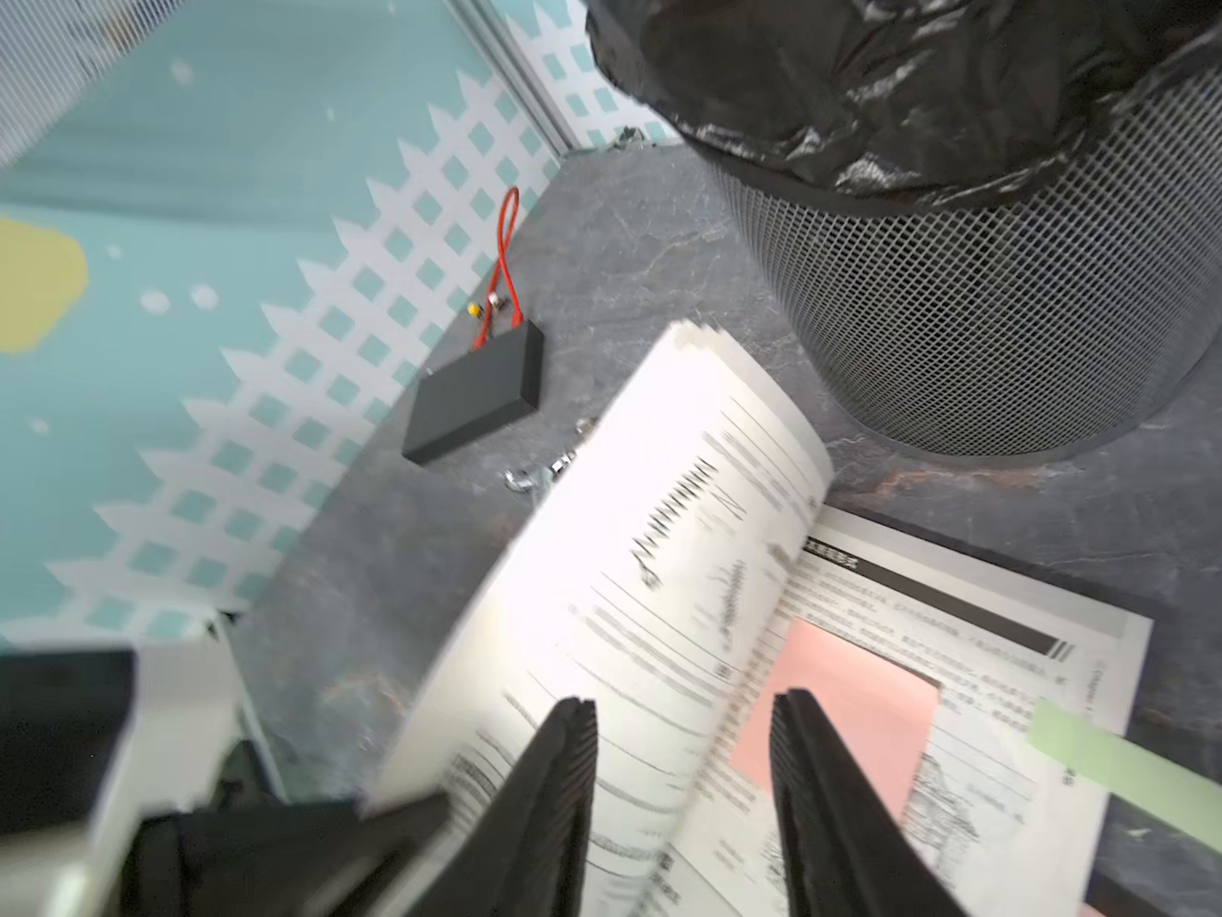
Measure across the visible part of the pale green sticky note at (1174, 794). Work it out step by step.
Physical span ≈ 2.1 cm
Opposite edges: (1162, 820), (1187, 769)
Apparent span = √((1187 − 1162)² + (820 − 769)²) = 57 px
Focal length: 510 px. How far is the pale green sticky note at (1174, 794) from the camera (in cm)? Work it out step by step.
Depth = focal length × physical span ÷ apparent span = 510 × 2.1 ÷ 57 = 18.8 cm
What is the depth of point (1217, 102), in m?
0.13
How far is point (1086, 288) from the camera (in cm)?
17.3
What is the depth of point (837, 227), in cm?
17.4
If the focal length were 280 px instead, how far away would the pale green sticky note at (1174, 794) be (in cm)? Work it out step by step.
Depth = focal length × physical span ÷ apparent span = 280 × 2.1 ÷ 57 = 10.3 cm
